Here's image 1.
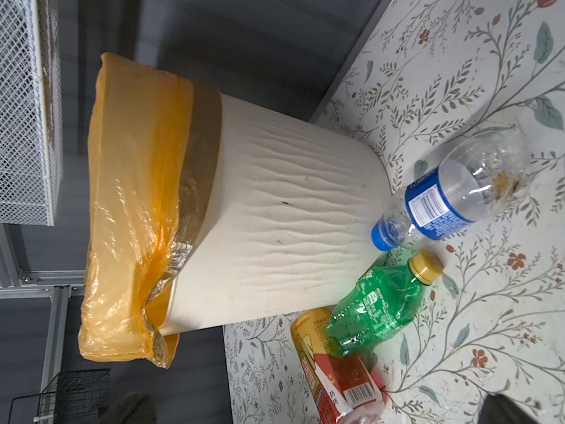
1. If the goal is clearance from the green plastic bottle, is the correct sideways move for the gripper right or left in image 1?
left
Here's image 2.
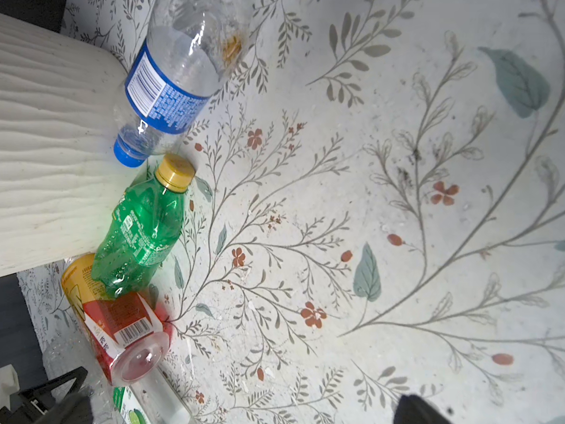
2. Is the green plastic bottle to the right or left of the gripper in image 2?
left
